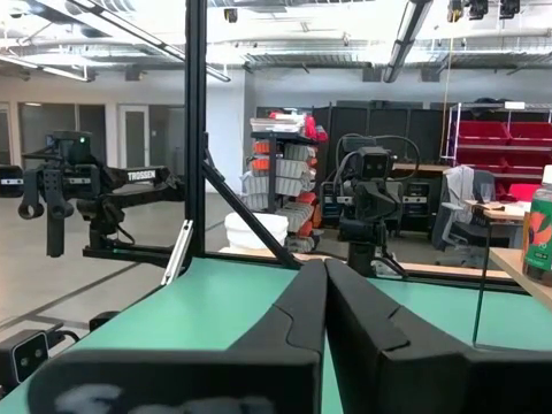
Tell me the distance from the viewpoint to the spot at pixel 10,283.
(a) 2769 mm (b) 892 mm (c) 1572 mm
(a)
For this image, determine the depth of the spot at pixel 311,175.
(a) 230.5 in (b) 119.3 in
(b)
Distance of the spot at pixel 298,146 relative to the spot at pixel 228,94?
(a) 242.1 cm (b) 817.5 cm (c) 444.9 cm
(a)
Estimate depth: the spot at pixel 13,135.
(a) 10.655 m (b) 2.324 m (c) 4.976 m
(c)
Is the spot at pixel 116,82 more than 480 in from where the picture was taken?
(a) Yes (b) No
(b)
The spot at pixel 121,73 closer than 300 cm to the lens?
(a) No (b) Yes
(a)
